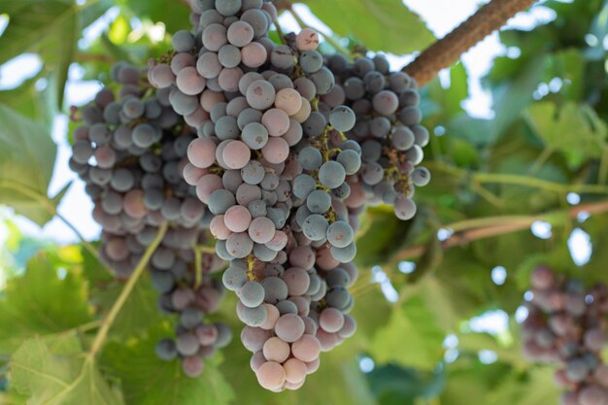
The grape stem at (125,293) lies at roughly 663 mm from the camera.
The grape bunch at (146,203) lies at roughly 611 mm from the camera.
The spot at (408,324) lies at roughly 918 mm from the camera.
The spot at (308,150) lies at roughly 509 mm from the camera.
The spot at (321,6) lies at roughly 626 mm from the camera.
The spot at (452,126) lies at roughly 906 mm from the camera.
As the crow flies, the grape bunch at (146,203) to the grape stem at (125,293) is 80 mm.
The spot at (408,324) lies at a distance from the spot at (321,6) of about 376 mm.
